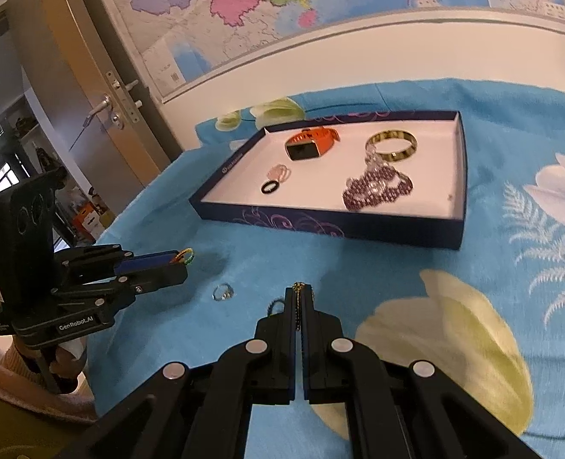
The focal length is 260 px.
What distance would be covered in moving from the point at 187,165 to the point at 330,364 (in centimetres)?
52.1

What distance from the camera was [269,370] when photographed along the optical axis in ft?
0.234

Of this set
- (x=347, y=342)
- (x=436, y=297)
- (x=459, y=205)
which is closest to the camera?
(x=347, y=342)

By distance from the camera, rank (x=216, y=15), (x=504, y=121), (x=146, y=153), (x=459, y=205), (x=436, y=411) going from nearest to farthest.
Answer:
(x=436, y=411)
(x=459, y=205)
(x=504, y=121)
(x=216, y=15)
(x=146, y=153)

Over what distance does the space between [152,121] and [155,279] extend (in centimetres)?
68.7

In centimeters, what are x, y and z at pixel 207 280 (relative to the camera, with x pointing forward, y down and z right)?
(24.6, 5.0, -7.4)

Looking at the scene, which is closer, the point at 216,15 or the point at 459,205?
the point at 459,205

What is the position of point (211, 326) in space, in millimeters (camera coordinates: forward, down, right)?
(203, 80, -60)

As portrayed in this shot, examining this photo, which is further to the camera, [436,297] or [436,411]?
[436,297]

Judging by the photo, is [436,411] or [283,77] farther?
[283,77]

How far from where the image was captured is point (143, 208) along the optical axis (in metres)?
0.452

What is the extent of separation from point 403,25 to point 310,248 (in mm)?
338

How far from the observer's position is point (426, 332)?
0.432 feet

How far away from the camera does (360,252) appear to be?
19.7 centimetres

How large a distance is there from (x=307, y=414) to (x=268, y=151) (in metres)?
0.357

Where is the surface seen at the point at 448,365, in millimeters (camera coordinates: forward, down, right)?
(111, 77, 92)

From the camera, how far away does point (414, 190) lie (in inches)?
8.60

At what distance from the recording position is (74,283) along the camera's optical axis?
0.575 ft

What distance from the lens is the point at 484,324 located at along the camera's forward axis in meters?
0.115

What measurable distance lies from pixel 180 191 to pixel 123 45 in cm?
57.5

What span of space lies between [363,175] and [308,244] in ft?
0.279

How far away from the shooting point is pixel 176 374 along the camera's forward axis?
0.206 feet

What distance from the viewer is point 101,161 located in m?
0.809
